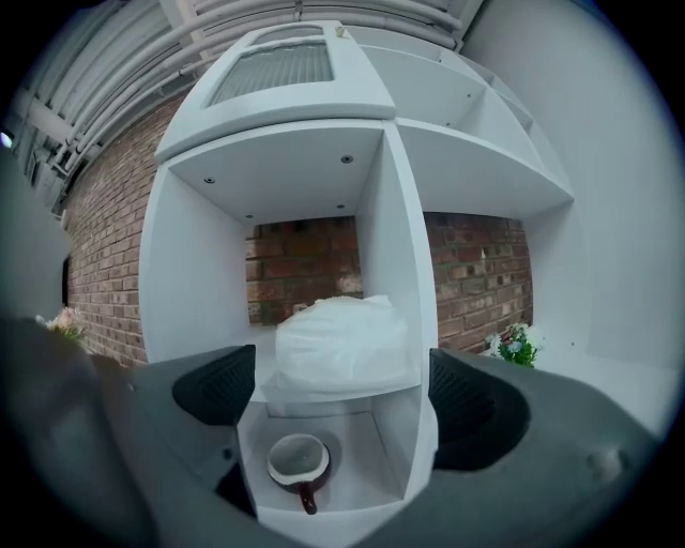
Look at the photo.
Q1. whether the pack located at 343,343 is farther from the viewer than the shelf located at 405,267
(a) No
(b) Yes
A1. a

